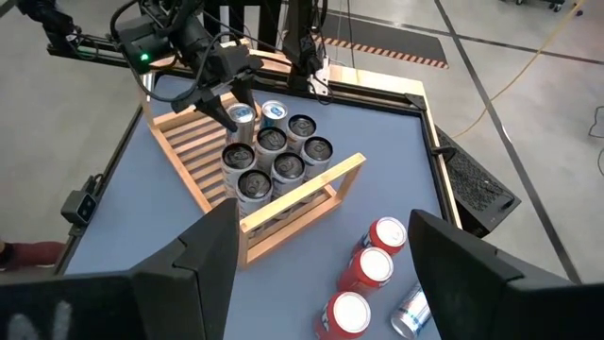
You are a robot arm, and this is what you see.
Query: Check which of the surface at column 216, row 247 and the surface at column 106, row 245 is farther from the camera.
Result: the surface at column 106, row 245
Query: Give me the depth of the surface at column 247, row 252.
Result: about 55.9 centimetres
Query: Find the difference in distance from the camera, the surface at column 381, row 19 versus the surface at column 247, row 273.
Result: about 237.3 centimetres
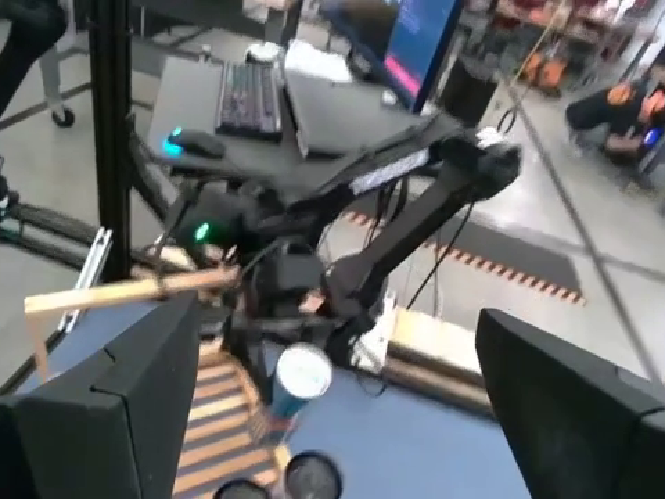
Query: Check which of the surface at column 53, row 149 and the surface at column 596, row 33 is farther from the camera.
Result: the surface at column 596, row 33
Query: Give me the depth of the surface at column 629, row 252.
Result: about 311.8 centimetres
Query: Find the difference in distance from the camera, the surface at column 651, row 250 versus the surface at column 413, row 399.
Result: about 256.2 centimetres
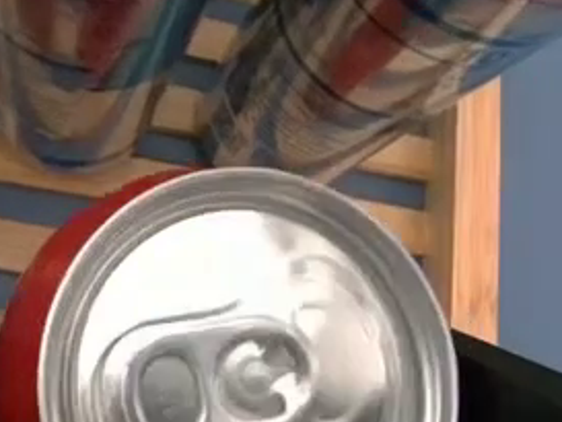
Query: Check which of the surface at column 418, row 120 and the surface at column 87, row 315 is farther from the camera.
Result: the surface at column 418, row 120
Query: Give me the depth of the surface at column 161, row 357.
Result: about 7.5 centimetres
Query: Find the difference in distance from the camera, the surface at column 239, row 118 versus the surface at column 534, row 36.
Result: about 5.9 centimetres
